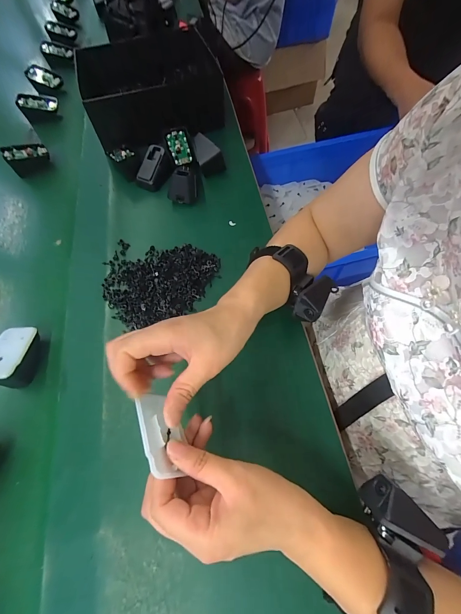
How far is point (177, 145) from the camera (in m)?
0.466
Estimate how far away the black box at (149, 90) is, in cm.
50.9
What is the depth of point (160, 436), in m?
0.214
